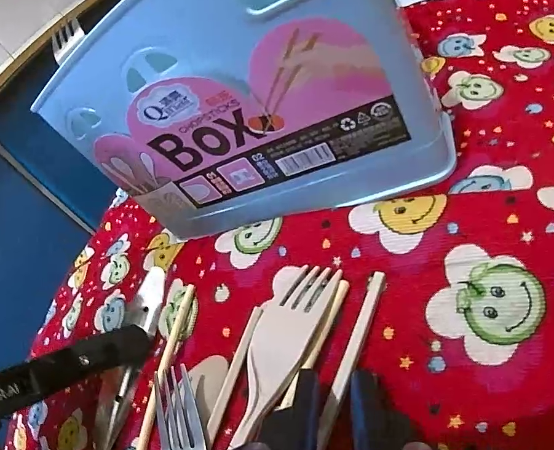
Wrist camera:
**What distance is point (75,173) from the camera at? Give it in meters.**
I'd estimate 0.58 meters.

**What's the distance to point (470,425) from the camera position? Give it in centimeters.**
About 8 centimeters.

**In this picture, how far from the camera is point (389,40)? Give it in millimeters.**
Point (389,40) sits about 124 millimeters away.

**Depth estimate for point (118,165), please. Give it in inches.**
I'd estimate 8 inches.

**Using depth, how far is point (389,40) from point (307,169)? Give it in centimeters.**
~7 centimeters

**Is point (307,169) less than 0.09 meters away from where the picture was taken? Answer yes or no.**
no

